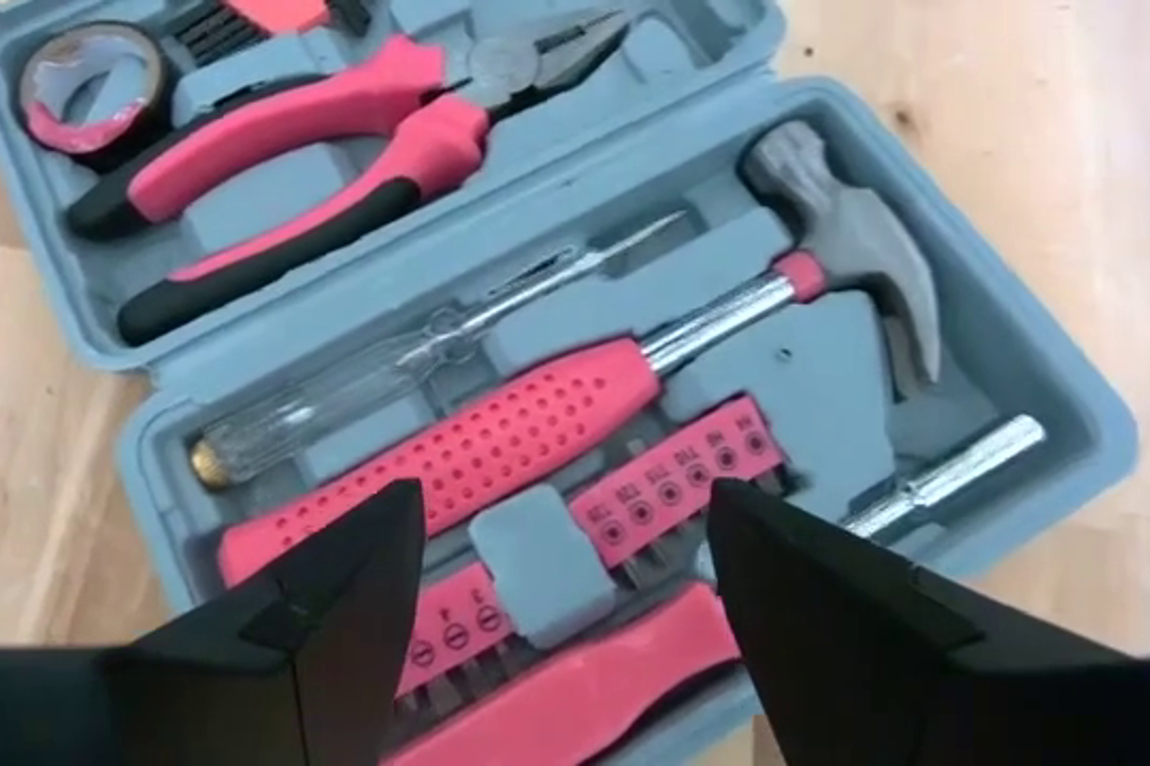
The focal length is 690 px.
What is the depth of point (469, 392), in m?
0.167
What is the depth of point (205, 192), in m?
0.186
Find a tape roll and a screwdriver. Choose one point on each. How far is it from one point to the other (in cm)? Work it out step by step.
Tape roll: pixel (96, 50), depth ≈ 19.5 cm
Screwdriver: pixel (252, 439), depth ≈ 16.1 cm
Offset across the image ≈ 12.2 cm
Depth offset = 19.5 - 16.1 = 3.4 cm
Total distance = √(offset across the image² + depth offset²) = √(12.2² + 3.4²) = 12.7 cm
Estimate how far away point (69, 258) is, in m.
0.173
